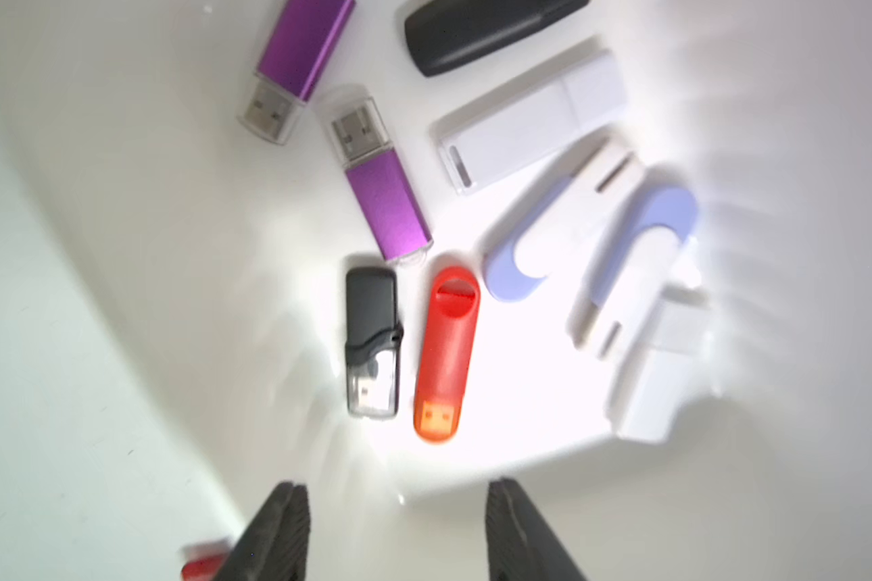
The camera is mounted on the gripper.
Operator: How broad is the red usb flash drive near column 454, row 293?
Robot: roughly 0.017 m
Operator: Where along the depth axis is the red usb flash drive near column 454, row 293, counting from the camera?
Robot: roughly 0.157 m
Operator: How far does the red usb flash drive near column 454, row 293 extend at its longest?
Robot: roughly 0.064 m
